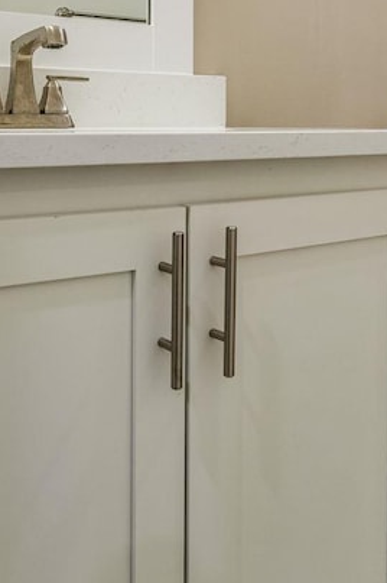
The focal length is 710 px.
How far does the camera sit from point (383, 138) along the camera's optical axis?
827mm

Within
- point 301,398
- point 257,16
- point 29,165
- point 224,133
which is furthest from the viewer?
point 257,16

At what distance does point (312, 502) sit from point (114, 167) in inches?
18.9

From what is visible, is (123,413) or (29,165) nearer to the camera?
(29,165)

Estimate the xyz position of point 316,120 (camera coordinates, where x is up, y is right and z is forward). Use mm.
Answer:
(353, 257, 1420)

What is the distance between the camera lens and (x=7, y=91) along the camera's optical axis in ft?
3.35

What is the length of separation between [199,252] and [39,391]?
0.66ft

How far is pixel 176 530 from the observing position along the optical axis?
0.80m

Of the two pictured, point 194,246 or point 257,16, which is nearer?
point 194,246

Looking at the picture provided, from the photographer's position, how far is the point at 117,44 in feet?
3.71

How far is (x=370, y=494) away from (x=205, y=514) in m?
0.26

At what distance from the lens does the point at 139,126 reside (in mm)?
1156

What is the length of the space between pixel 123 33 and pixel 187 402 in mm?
657

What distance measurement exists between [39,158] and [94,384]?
0.23m

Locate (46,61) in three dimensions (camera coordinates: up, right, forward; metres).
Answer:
(0.36, -0.23, 1.08)

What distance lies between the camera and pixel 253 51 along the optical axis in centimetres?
130

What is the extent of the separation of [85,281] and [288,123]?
814 mm

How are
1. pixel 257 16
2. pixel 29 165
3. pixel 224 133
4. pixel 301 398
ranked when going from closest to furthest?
pixel 29 165, pixel 224 133, pixel 301 398, pixel 257 16

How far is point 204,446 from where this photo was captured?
794 millimetres

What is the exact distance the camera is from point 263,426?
84cm

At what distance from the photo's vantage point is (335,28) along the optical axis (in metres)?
1.40

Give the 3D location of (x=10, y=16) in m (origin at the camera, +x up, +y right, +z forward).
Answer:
(0.42, -0.28, 1.03)

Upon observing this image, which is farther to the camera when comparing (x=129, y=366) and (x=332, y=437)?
(x=332, y=437)
